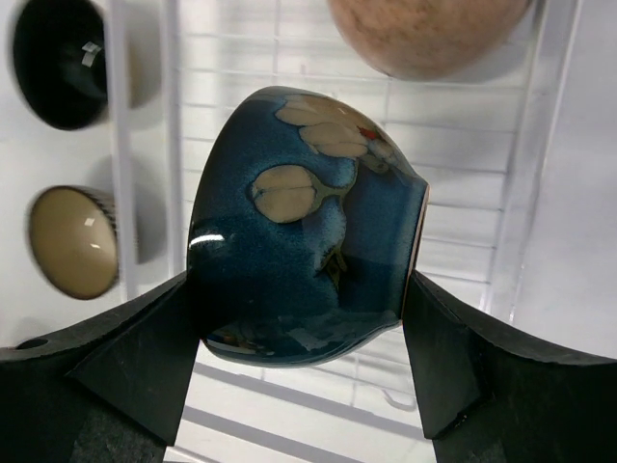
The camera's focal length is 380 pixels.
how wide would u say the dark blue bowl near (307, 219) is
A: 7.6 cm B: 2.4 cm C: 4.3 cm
A

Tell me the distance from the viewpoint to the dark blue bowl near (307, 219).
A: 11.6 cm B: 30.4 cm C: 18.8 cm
A

